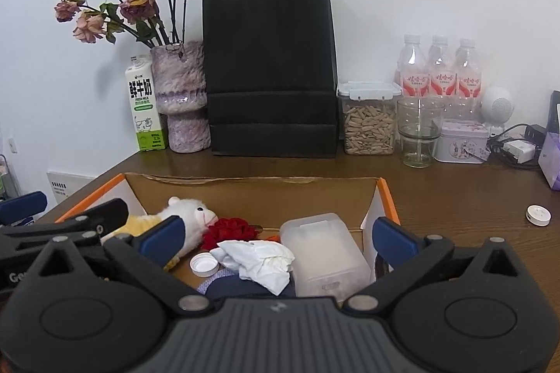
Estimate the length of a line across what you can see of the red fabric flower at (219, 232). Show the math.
Real size ≈ 5.4 cm
Edges: (202, 237), (251, 225)
Size in pixels = √((251 − 202)² + (237 − 225)²) = 50 px
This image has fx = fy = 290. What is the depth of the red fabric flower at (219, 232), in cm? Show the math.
Depth = focal length × real size ÷ size in pixels = 290 × 5.4 ÷ 50 = 31.3 cm
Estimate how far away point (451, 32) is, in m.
0.493
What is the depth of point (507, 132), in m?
0.493
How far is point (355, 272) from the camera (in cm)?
22.1
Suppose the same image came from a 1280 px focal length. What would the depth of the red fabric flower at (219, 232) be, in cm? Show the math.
Depth = focal length × real size ÷ size in pixels = 1280 × 5.4 ÷ 50 = 138.2 cm
